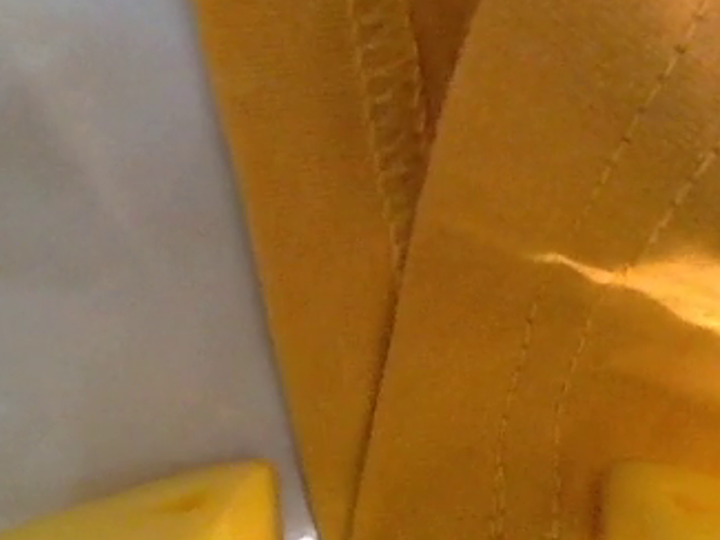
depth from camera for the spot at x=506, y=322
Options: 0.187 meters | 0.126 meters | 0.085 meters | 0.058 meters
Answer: 0.085 meters
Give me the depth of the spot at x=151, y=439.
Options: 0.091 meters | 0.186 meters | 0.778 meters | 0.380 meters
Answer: 0.091 meters
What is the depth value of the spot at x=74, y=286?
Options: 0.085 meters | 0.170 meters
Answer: 0.085 meters
